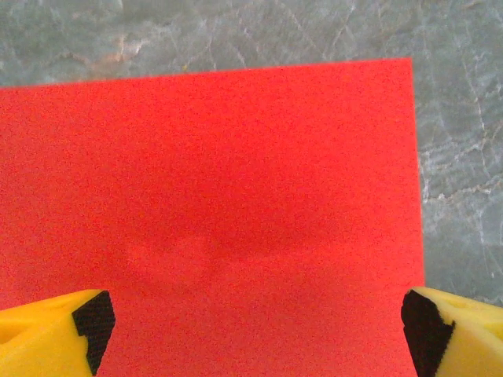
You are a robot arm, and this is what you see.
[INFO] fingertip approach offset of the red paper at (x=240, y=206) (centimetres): 3.4
